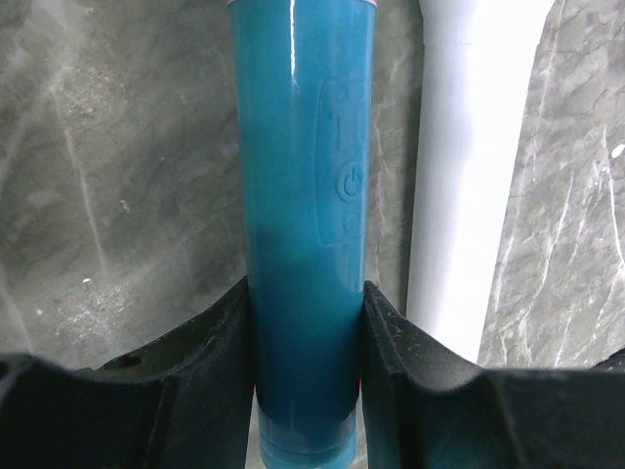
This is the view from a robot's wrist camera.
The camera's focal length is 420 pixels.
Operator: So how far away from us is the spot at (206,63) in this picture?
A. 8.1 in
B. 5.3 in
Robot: B
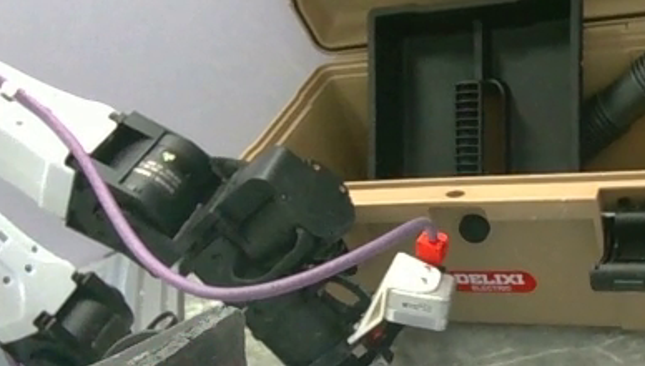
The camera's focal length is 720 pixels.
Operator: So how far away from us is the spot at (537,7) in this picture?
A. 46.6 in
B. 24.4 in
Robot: B
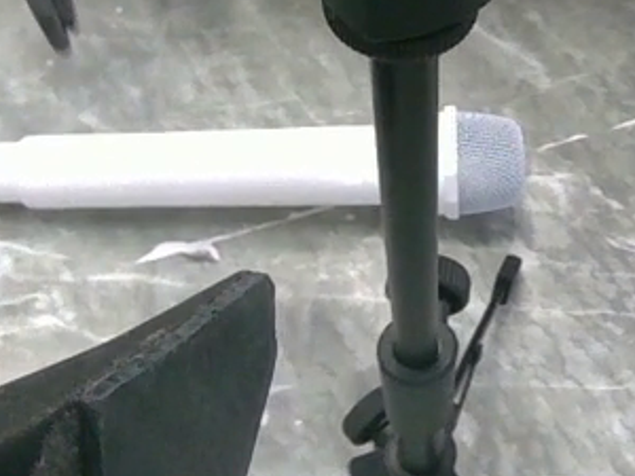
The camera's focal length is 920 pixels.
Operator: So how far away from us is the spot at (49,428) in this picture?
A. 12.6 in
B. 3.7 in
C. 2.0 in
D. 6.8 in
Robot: B
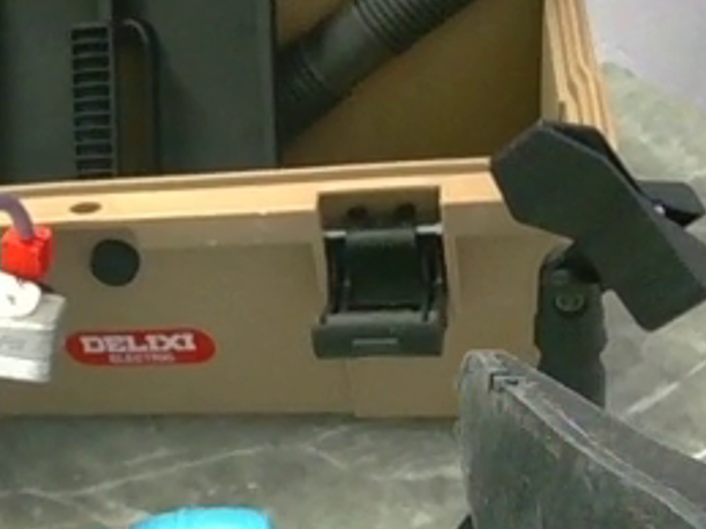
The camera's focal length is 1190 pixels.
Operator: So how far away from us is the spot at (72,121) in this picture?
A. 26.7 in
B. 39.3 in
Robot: A
